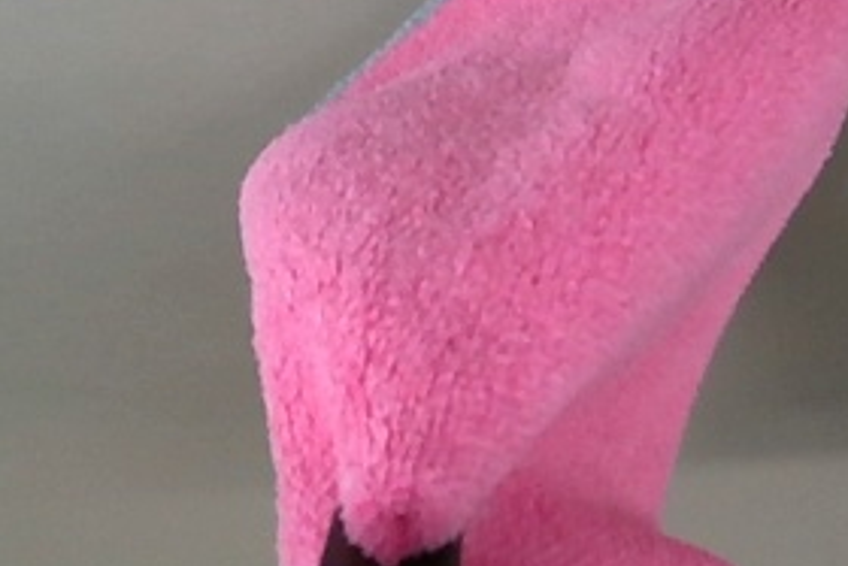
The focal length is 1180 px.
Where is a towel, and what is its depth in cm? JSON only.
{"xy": [510, 237], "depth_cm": 16.5}
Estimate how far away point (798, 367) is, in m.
0.364
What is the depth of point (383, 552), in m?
0.145
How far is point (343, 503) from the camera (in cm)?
15.1
